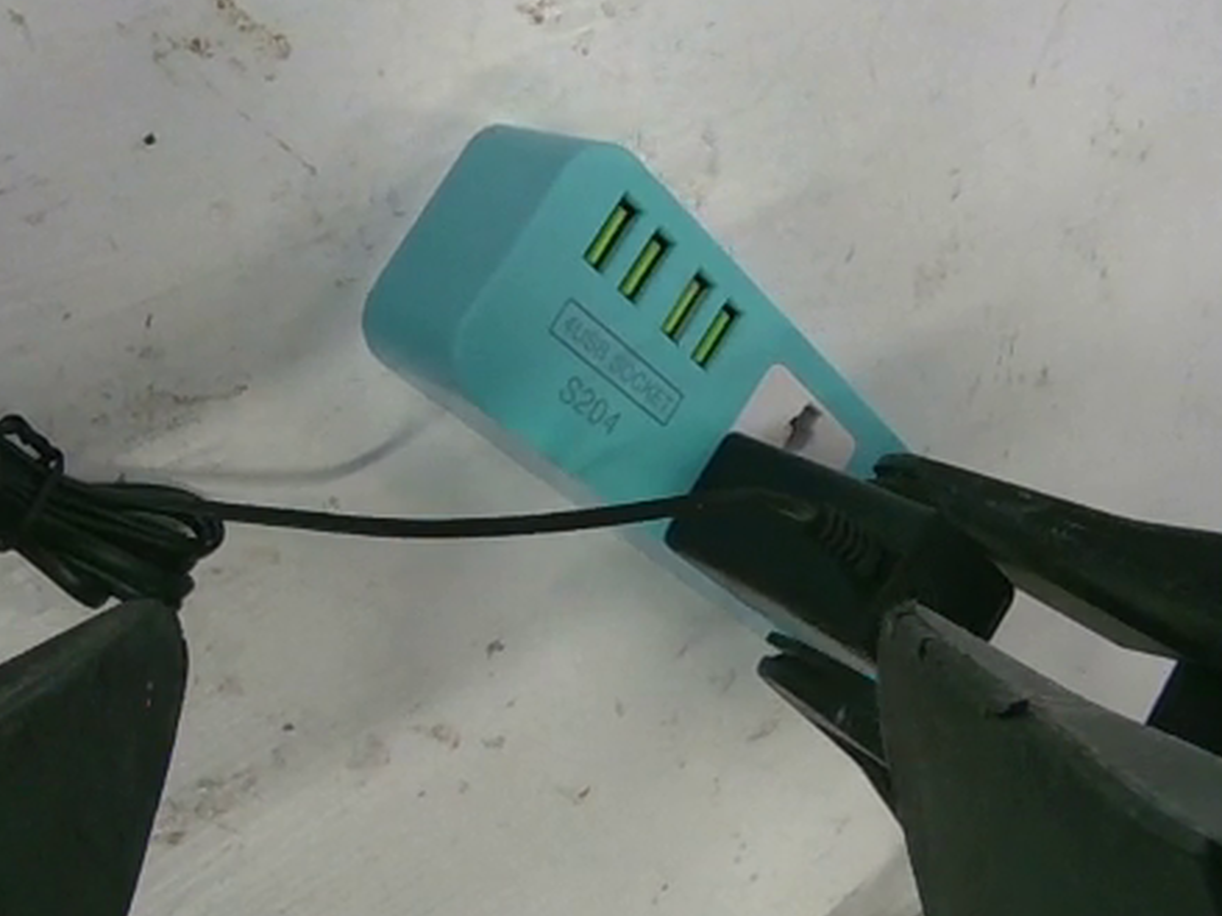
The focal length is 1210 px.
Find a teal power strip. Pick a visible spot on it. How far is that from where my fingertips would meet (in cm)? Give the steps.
Where the fingertips would meet: at (525, 625), depth ≈ 14.9 cm
Teal power strip: at (569, 313), depth ≈ 19.9 cm
Forward = object depth − fingertip depth = 19.9 − 14.9 = 5.0 cm
Right of the fingertips ≈ 0.6 cm
Down from the fingertips ≈ -4.6 cm
Straight-line distance = √(forward² + right² + down²) = √(5.0² + 0.6² + (-4.6)²) = 6.8 cm
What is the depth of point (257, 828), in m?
0.230
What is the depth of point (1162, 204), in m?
0.342
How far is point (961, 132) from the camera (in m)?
0.285
